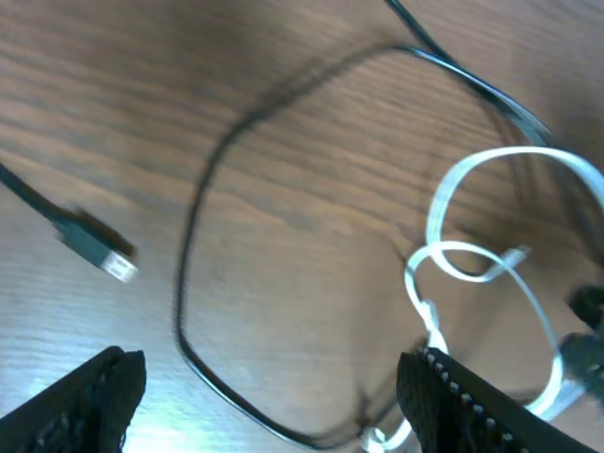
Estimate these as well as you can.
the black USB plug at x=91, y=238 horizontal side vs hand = Left
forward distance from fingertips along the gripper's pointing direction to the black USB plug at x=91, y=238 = 113mm
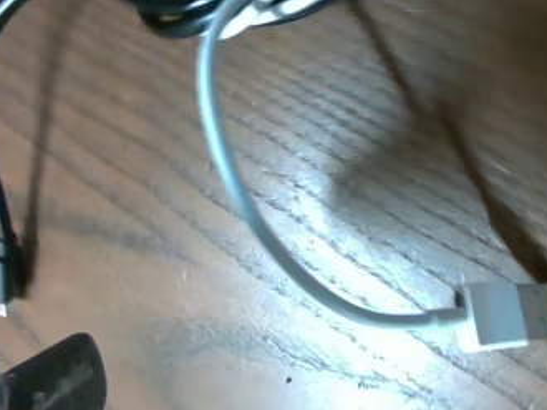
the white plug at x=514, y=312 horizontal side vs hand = Right
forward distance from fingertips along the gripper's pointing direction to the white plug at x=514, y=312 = 23mm
